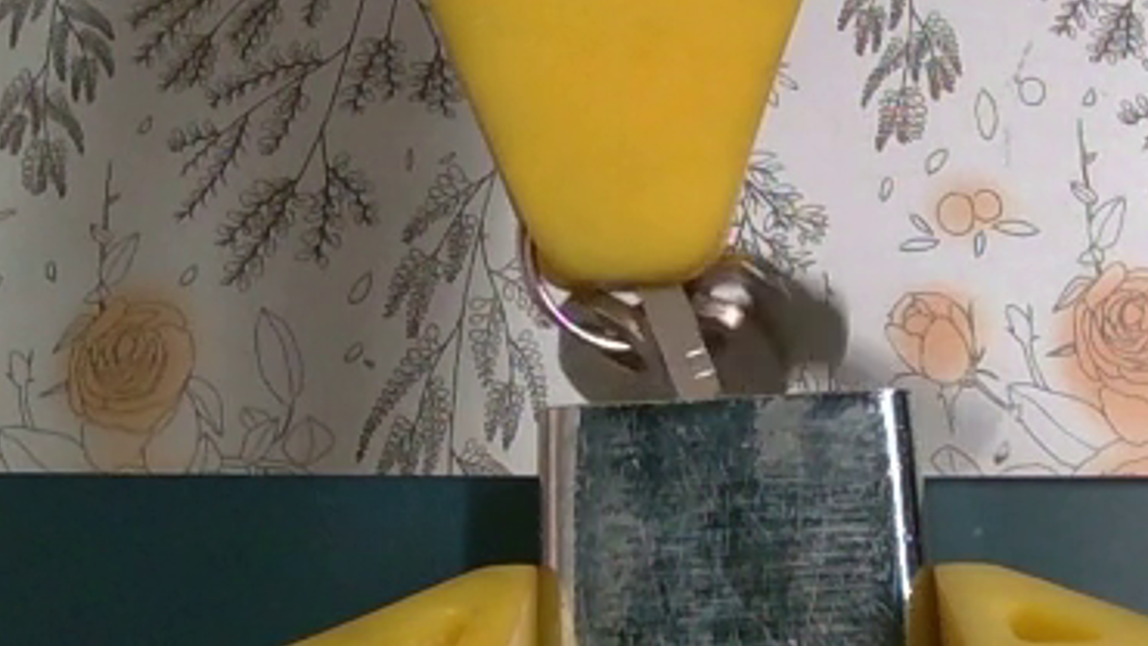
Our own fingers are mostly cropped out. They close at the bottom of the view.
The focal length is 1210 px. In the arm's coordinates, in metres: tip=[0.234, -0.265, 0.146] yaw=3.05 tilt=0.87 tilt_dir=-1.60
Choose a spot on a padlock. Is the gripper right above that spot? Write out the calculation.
Padlock: at (721, 569)
Going straight down, the gripper lands at: (738, 624)
Error right in the image: about -0.001 m
Error up in the image: about 0.004 m
Image right, in the arm's axes = (cos(yaw), sin(yaw)) = (cos(3.05), sin(3.05)) = (-0.996, 0.091)
Image up, in the arm's axes = (-sin(yaw), cos(yaw)) = (-0.091, -0.996)
Move = error right * image right + error up * image up = -0.001 * (-0.996, 0.091) + 0.004 * (-0.091, -0.996) = (0.001, -0.004) m
Target = tip + move = (0.234, -0.265) + (0.001, -0.004) = (0.235, -0.269) m
Length of the move = sqrt(0.001^2 + (-0.004)^2) = 0.004 m
Lined up (within 0.02 m)? 0.004 < 0.02, so yes
